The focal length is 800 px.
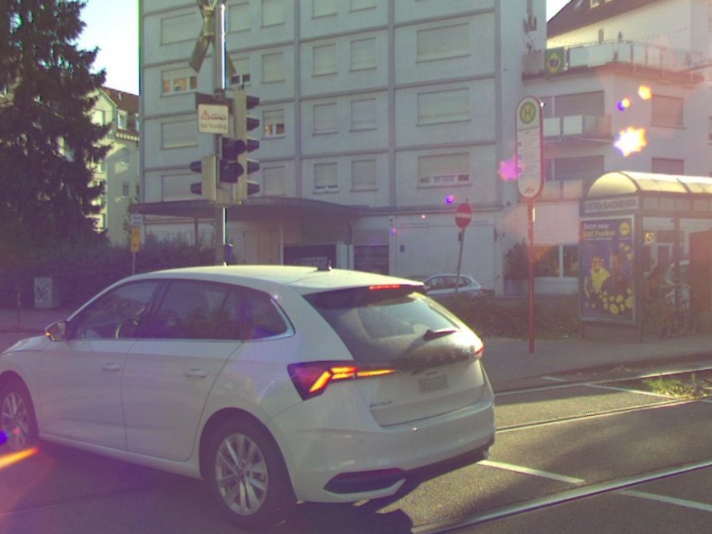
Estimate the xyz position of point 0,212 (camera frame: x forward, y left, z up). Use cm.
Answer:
(2843, 1285, 191)

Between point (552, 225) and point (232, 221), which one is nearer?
point (552, 225)

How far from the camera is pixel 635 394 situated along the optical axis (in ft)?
28.5

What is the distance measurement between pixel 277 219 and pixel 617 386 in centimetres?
3317

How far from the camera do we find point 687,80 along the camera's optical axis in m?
40.0

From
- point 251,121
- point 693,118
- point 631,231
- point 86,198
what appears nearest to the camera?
point 251,121

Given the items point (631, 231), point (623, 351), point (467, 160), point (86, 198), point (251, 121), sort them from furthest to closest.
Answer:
point (467, 160), point (86, 198), point (631, 231), point (623, 351), point (251, 121)

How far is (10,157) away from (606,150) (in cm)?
2593

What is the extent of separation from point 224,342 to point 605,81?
36.6 meters

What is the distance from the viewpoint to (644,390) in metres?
9.00

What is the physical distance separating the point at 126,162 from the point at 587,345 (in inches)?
2306

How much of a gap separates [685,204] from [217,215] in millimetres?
27925

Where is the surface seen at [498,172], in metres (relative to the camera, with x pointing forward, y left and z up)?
(36.16, -6.34, 4.13)

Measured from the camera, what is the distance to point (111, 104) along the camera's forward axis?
64.0 meters

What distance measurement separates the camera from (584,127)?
38.2m

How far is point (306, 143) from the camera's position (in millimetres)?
40690

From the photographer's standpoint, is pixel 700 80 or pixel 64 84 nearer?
pixel 64 84

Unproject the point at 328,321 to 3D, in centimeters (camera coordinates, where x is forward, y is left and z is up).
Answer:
(418, 15, -27)

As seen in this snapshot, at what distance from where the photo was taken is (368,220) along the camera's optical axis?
39104mm

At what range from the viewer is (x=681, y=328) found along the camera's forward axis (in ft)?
48.8

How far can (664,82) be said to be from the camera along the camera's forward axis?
39407 mm

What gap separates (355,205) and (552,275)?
991 cm

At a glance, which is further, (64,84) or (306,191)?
(306,191)
